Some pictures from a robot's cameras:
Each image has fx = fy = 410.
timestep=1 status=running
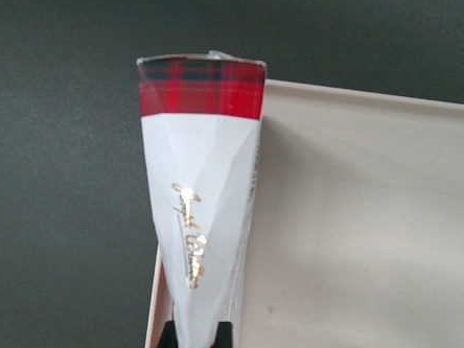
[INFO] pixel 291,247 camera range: 0.235 m
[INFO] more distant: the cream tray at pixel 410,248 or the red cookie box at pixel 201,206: The cream tray
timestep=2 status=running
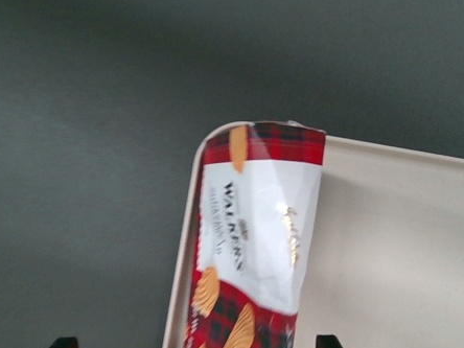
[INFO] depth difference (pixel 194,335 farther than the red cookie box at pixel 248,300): 0.055 m
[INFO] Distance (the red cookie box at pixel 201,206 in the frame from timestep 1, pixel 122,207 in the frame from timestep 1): 0.137 m
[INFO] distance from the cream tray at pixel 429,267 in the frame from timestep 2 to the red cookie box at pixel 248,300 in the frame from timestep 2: 0.159 m
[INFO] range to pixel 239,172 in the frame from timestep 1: 0.124 m
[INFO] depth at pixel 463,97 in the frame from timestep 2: 0.306 m
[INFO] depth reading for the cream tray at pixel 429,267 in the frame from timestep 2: 0.294 m
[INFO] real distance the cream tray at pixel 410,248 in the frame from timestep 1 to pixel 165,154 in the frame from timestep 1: 0.172 m
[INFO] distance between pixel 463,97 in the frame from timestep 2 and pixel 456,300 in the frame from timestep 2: 0.149 m
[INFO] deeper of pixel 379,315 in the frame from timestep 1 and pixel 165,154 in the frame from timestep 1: Pixel 379,315 in the frame from timestep 1
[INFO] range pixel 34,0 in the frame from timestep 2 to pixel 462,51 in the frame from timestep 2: 0.325 m
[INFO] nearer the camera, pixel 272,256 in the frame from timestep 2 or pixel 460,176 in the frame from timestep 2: Pixel 272,256 in the frame from timestep 2
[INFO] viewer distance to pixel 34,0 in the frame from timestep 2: 0.319 m
